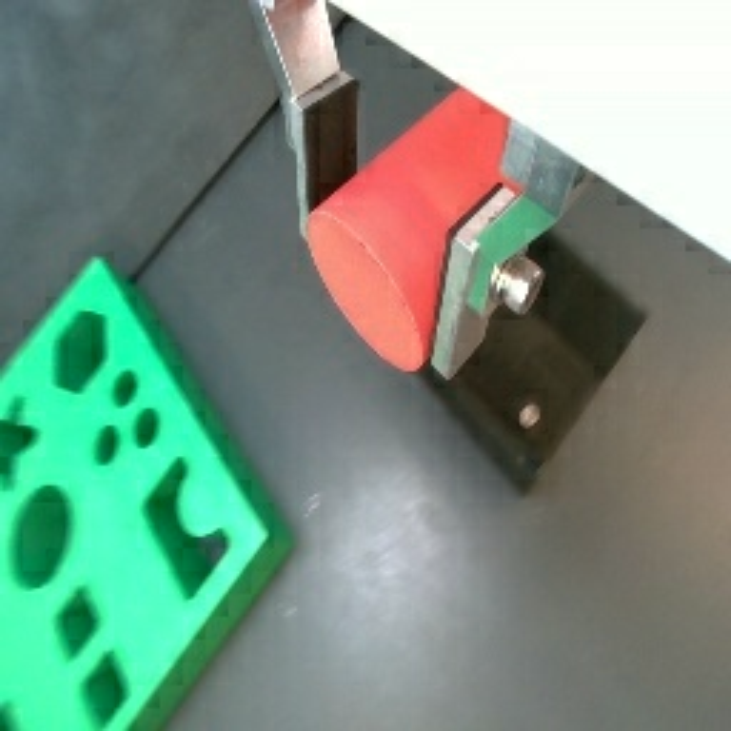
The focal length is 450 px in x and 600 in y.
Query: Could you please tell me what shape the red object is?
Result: The red object is a cylinder with a round, flat end.
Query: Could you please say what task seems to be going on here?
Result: The gripper seems to be holding a piece, perhaps to fit it into a matching hole in a shape-sorting board.
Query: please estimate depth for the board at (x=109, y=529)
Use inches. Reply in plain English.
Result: The estimated depth of the board at (x=109, y=529) from the camera is 11.5 inches.
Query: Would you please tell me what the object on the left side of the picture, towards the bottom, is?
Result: A green board with shaped cutouts
